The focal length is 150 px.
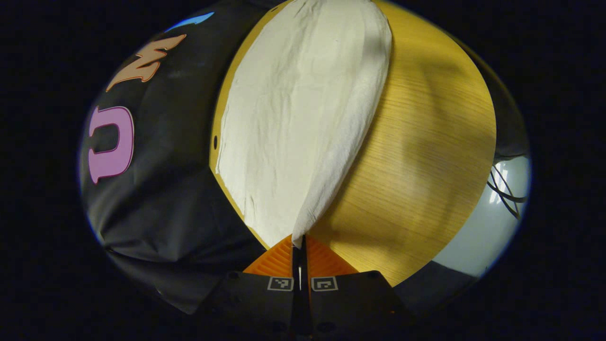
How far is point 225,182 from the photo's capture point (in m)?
0.376

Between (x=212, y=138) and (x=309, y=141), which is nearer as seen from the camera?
(x=309, y=141)

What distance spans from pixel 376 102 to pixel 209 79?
2.113 feet

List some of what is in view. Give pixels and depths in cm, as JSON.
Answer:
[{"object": "table", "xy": [426, 142], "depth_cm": 7.1}, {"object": "trousers", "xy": [293, 118], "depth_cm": 15.2}]

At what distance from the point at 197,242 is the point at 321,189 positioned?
663 millimetres

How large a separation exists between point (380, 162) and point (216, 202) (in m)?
0.699

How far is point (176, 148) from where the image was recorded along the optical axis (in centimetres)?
42.9

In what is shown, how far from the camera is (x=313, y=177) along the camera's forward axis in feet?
0.447

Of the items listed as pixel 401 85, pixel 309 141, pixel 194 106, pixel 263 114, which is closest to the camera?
pixel 401 85

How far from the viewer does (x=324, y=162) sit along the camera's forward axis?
122 mm

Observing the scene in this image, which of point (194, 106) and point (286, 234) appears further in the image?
point (194, 106)

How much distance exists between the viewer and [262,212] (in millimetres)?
222

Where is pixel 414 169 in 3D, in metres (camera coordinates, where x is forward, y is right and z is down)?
(0.080, 0.073, -0.003)

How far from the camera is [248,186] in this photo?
0.824 feet

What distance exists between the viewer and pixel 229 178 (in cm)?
34.5

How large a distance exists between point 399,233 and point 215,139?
574 millimetres

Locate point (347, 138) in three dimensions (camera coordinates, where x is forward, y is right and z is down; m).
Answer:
(0.104, 0.033, -0.029)

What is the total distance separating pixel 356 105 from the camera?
0.310 ft
